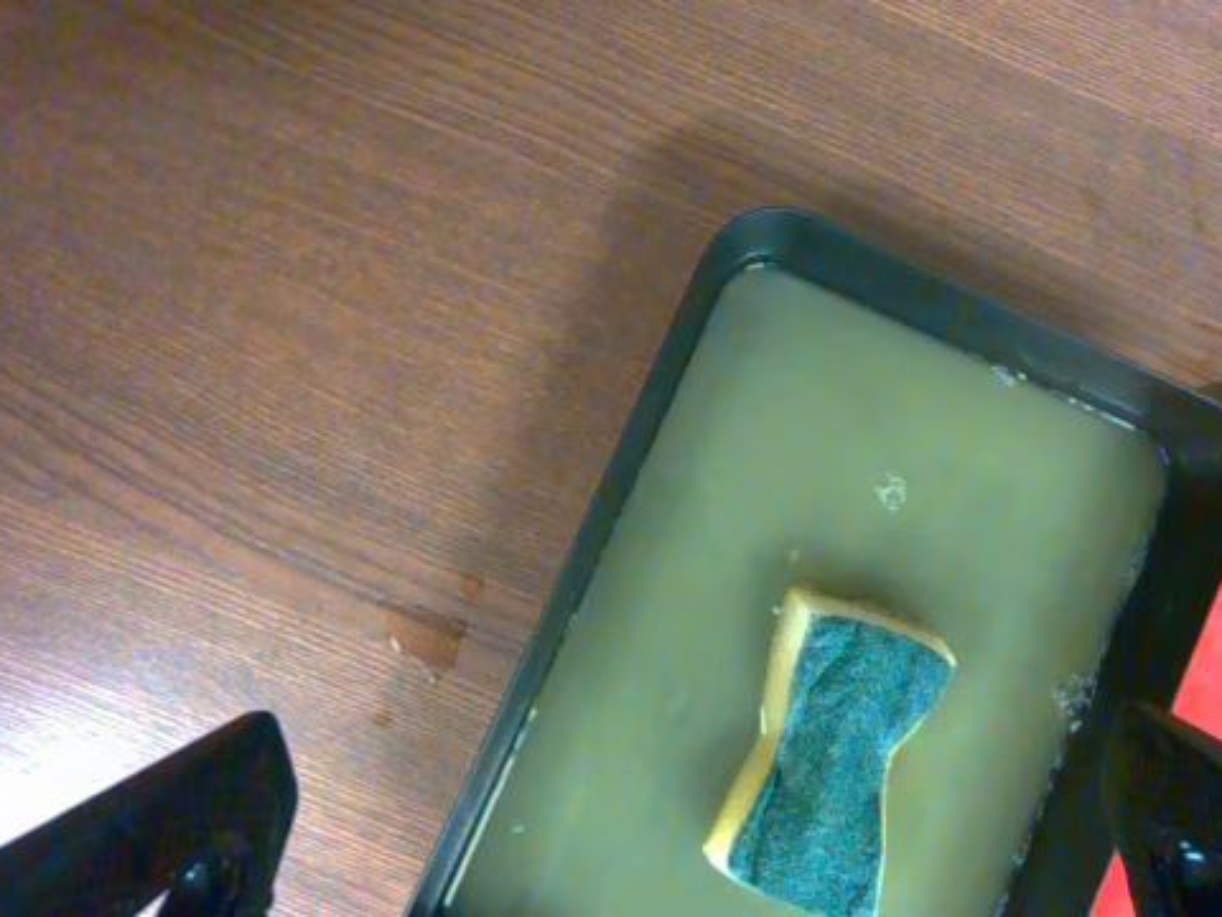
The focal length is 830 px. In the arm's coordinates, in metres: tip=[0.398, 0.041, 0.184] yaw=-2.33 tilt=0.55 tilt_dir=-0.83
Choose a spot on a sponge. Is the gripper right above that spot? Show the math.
Sponge: at (859, 678)
Going straight down, the gripper lands at: (680, 608)
Offset right in the picture: about 0.055 m
Offset up in the picture: about -0.019 m
Picture right, in the arm's axes = (cos(yaw), sin(yaw)) = (cos(-2.33), sin(-2.33)) = (-0.688, -0.725)
Picture up, in the arm's axes = (-sin(yaw), cos(yaw)) = (0.725, -0.688)
Move = offset right * picture right + offset up * picture up = 0.055 * (-0.688, -0.725) + (-0.019) * (0.725, -0.688) = (-0.052, -0.027) m
Target = tip + move = (0.398, 0.041) + (-0.052, -0.027) = (0.346, 0.014) m
Length of the move = sqrt((-0.052)^2 + (-0.027)^2) = 0.059 m
Lined up (within 0.02 m)? 0.059 >= 0.02, so no
